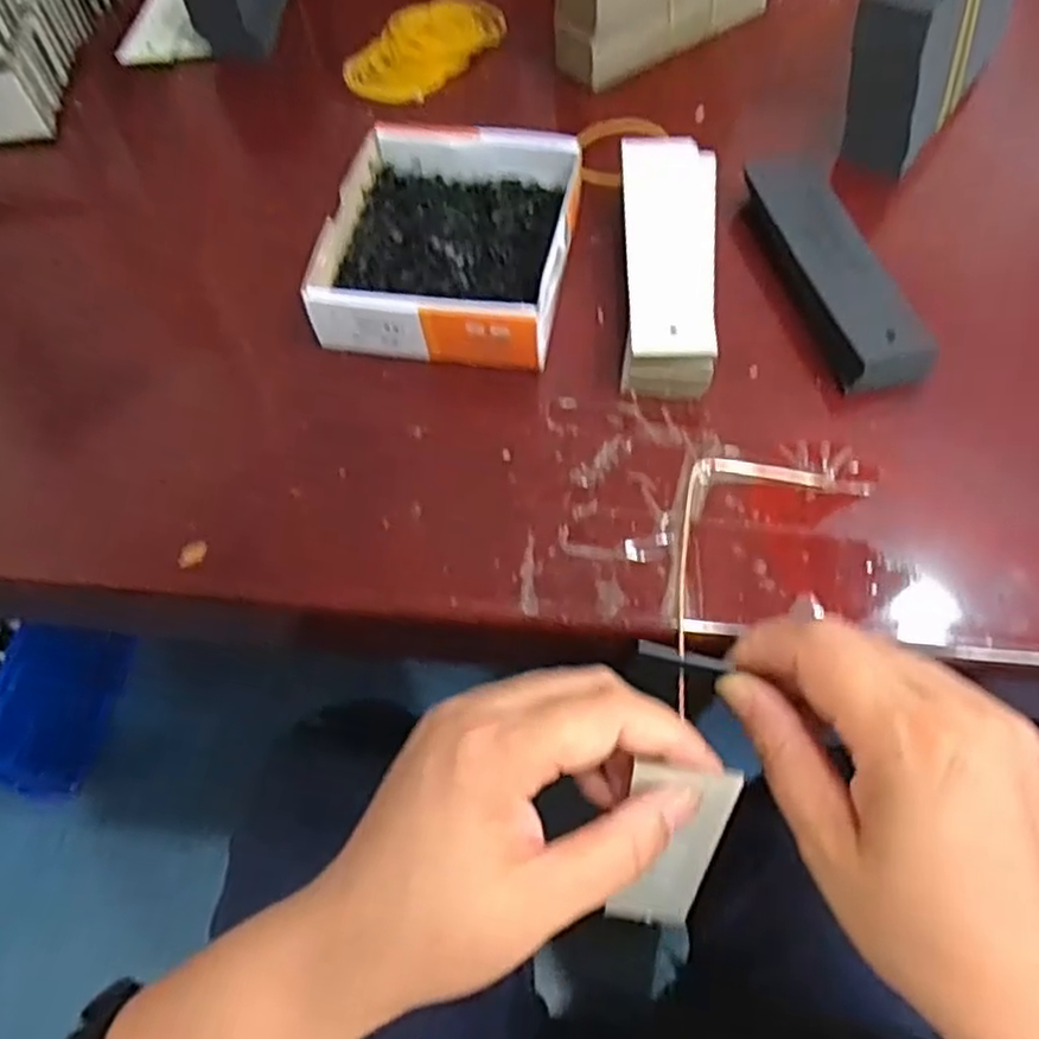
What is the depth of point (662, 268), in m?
0.340
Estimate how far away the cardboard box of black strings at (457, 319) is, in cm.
36.0
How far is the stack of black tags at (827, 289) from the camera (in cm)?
35.2
